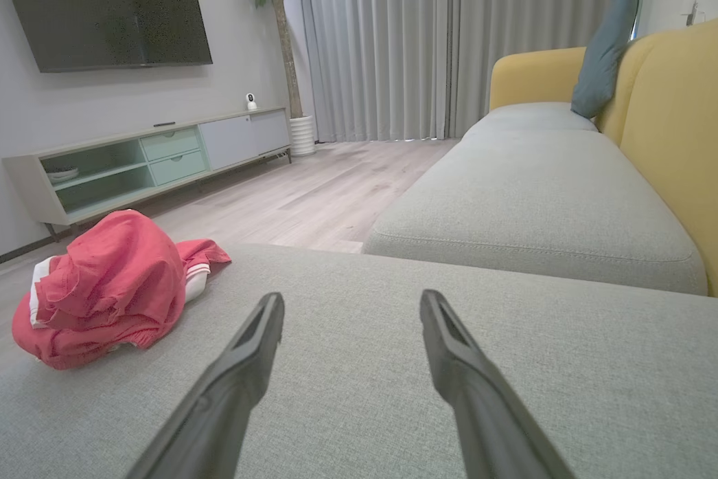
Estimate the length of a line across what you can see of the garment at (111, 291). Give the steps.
Physical span ≈ 17.3 cm
Endpoints: (49, 365), (163, 232)
Apparent span = √((163 − 49)² + (365 − 232)²) = 175 px
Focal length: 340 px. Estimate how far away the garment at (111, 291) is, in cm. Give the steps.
Depth = focal length × physical span / apparent span = 340 × 17.3 / 175 = 33.6 cm
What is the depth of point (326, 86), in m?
3.851
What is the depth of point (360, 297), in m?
0.387
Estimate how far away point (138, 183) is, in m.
2.137
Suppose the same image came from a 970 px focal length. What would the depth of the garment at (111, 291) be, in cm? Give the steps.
Depth = focal length × physical span / apparent span = 970 × 17.3 / 175 = 95.9 cm
